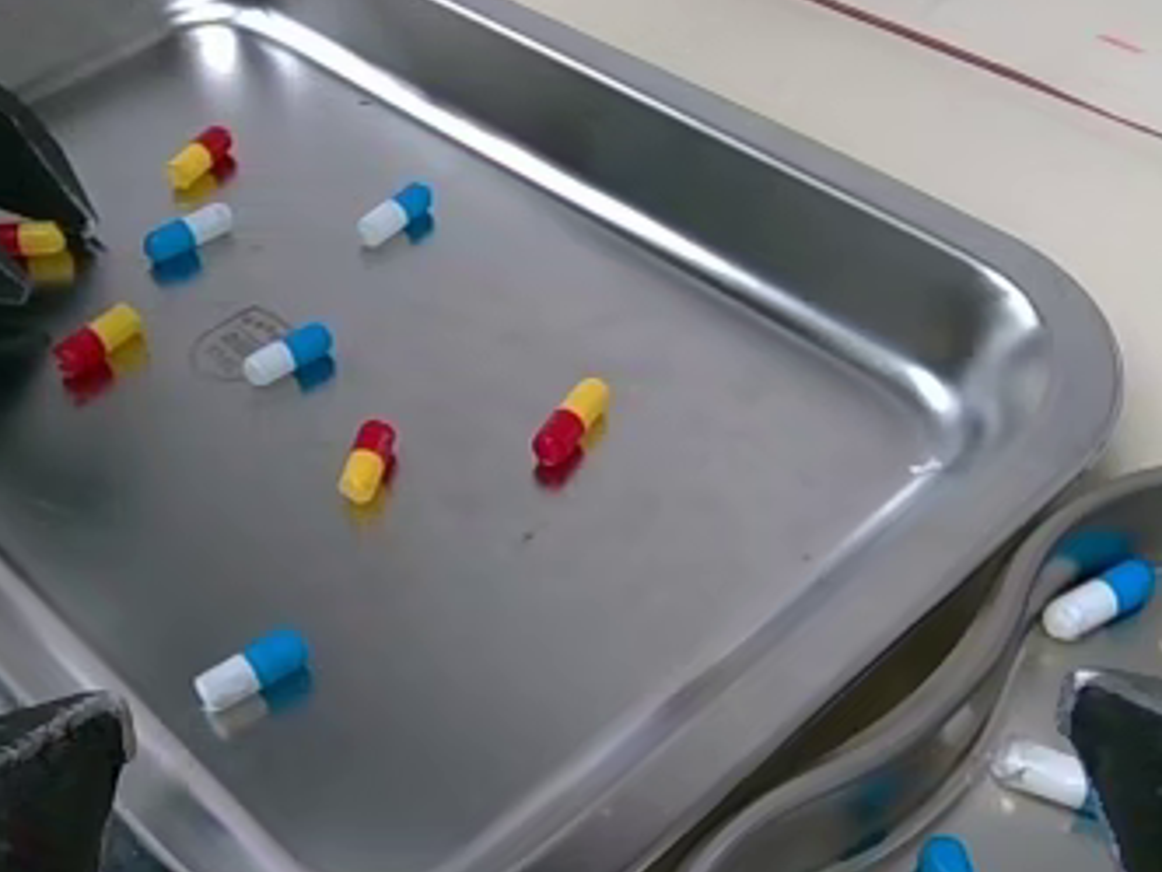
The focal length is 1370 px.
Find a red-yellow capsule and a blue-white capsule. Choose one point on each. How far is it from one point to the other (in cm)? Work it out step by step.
Red-yellow capsule: pixel (85, 355), depth ≈ 29.1 cm
Blue-white capsule: pixel (1118, 593), depth ≈ 22.6 cm
Difference across the image ≈ 19.8 cm
Depth difference = 29.1 - 22.6 = 6.5 cm
Straight-line distance = sqrt(difference across the image^2 + depth difference^2) = sqrt(19.8^2 + 6.5^2) = 20.8 cm
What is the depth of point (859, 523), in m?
0.250
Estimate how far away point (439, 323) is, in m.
0.297
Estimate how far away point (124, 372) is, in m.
0.294
